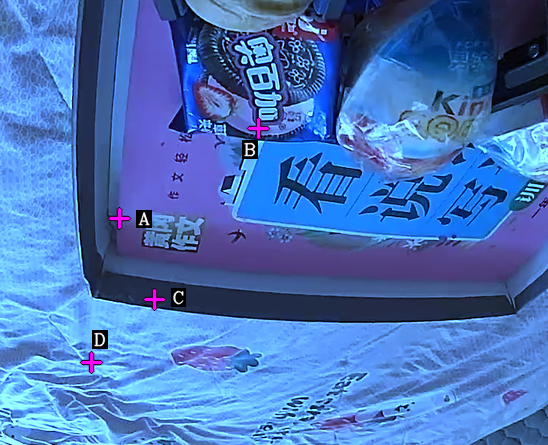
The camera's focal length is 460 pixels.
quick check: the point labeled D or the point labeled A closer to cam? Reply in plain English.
Comparing the point labeled D with the point labeled A, the nearer to the camera is the point labeled A.
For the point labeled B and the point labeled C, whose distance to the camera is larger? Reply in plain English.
Comparing the point labeled C and the point labeled B, the more distant object is the point labeled C.
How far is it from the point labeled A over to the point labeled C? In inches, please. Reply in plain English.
The point labeled C lies at a distance from the point labeled A of about 2.1 in.
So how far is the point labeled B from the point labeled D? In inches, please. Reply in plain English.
Straight-line distance, the point labeled B to the point labeled D: 13.4 in.
